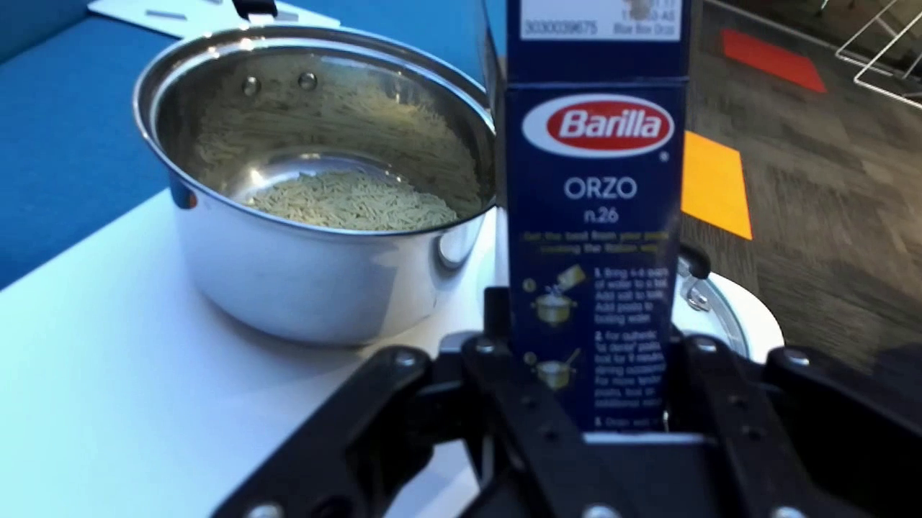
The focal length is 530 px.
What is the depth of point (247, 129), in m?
0.31
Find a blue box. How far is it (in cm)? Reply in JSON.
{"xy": [598, 173], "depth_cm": 12.1}
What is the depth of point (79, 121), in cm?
62.6
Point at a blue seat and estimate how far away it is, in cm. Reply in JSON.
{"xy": [64, 144], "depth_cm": 59.3}
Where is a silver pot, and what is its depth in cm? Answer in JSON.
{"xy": [310, 281], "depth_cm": 22.4}
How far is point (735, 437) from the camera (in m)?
0.09
